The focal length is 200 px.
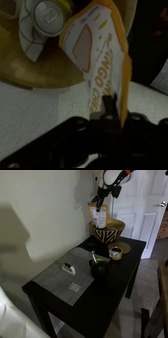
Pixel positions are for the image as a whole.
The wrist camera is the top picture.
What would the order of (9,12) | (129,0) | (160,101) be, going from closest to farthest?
(129,0), (9,12), (160,101)

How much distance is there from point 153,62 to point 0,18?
0.33 metres

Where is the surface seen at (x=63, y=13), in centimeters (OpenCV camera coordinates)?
(-2.8, -9.7, 28.0)

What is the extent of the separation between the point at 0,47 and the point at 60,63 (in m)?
0.12

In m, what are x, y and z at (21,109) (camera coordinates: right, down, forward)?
(-0.113, 0.046, 0.361)

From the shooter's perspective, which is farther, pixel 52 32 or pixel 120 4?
pixel 52 32

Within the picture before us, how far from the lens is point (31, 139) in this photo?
324 mm

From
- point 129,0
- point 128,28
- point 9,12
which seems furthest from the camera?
point 9,12

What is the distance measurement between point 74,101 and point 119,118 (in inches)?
11.17

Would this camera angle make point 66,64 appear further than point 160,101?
No

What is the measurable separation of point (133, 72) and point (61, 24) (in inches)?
9.81

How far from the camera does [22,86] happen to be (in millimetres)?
401

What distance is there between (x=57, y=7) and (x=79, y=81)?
0.13m

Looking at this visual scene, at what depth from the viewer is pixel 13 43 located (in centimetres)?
39.2

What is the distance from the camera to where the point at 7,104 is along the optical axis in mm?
361

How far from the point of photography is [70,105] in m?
0.40

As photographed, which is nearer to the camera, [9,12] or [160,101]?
[9,12]

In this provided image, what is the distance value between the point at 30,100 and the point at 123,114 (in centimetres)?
27.8

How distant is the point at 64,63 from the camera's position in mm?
372

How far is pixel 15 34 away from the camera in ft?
1.30

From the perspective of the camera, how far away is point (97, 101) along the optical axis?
17.2 cm

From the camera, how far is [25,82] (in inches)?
14.91

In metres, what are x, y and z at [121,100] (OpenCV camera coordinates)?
(0.026, 0.012, 0.142)
